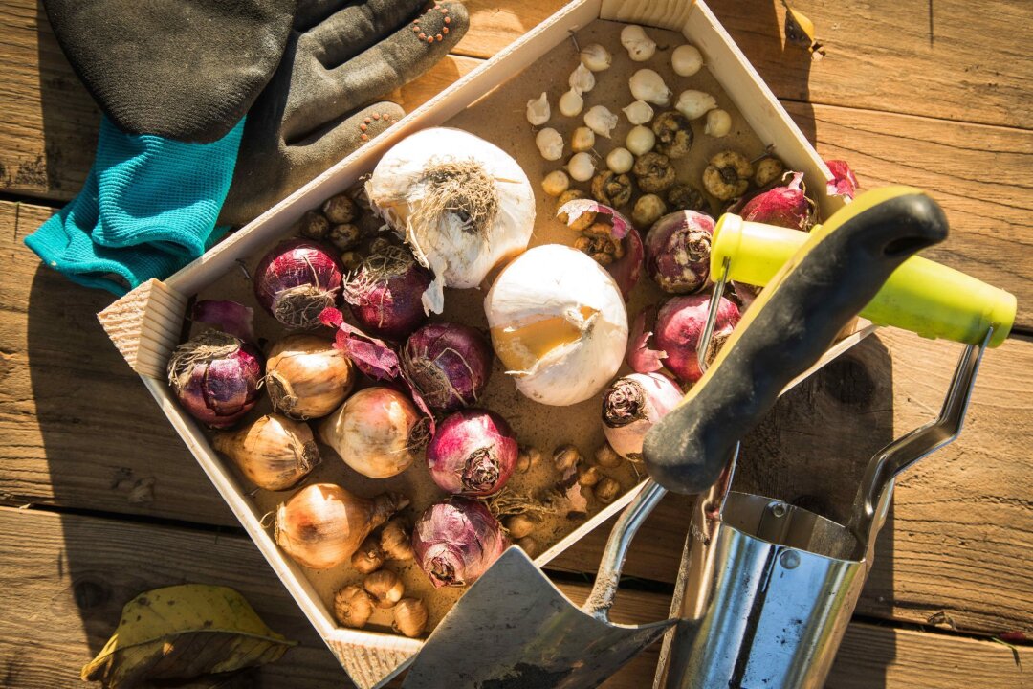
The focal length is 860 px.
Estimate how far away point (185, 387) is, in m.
0.383
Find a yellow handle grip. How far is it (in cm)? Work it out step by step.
Location: (896, 299)
Edges: (714, 229), (1015, 320)
Apparent size = √((1015 − 714)² + (320 − 229)²) = 314 px
Physical size ≈ 11.6 cm
Distance = focal length × physical size ÷ apparent size = 860 × 11.6 ÷ 314 = 31.8 cm
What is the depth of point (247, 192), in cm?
41.9
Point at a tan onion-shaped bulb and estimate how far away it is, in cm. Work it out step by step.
Location: (330, 522)
Edges: (274, 538), (408, 501)
Apparent size = √((408 − 274)² + (538 − 501)²) = 139 px
Physical size ≈ 6.3 cm
Distance = focal length × physical size ÷ apparent size = 860 × 6.3 ÷ 139 = 39.0 cm
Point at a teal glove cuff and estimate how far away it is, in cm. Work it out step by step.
Location: (141, 210)
Edges: (50, 265), (242, 133)
Apparent size = √((242 − 50)² + (265 − 133)²) = 233 px
Physical size ≈ 10.9 cm
Distance = focal length × physical size ÷ apparent size = 860 × 10.9 ÷ 233 = 40.2 cm
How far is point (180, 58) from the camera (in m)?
0.398
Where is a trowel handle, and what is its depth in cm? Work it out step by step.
Location: (789, 329)
Edges: (655, 478), (915, 189)
Apparent size = √((915 − 655)² + (478 − 189)²) = 389 px
Physical size ≈ 12.4 cm
Distance = focal length × physical size ÷ apparent size = 860 × 12.4 ÷ 389 = 27.4 cm
